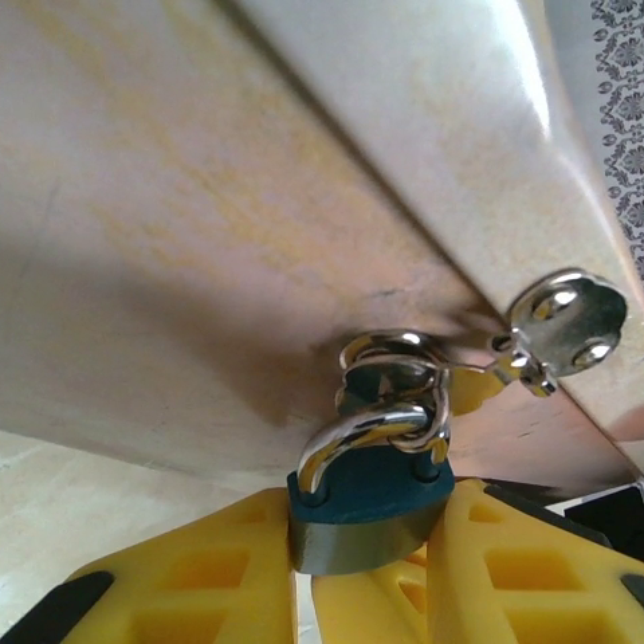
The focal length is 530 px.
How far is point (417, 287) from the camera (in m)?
0.05
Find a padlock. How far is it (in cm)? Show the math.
Pixel: (366, 499)
Opposite edges: (290, 514), (447, 462)
Size in pixels = √((447 - 290)² + (514 - 462)²) = 165 px
Real size ≈ 2.4 cm
Depth = focal length · real size / size in pixels = 530 · 2.4 / 165 = 7.7 cm
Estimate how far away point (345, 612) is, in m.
0.10
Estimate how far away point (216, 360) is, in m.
0.07
